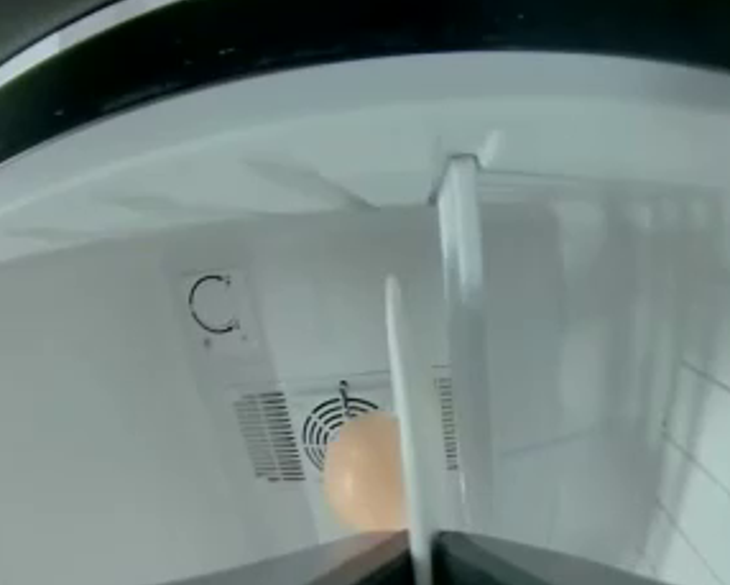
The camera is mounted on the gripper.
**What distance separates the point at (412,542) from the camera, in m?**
0.089

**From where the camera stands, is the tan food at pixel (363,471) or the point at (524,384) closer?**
tan food at pixel (363,471)

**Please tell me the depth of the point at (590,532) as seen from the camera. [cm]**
28.8

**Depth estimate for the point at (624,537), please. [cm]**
26.5

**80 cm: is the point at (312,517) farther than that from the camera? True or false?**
False.

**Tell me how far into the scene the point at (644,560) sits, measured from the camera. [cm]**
23.1

